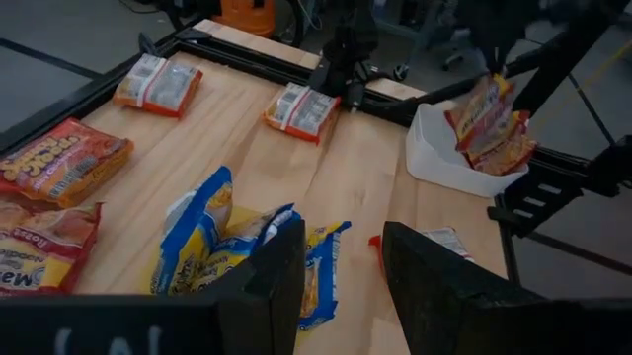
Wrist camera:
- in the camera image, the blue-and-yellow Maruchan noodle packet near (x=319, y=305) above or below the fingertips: below
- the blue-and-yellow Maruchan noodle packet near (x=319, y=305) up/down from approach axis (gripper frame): down by 14.8 cm
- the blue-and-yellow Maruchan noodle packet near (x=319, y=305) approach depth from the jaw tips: 13.5 cm
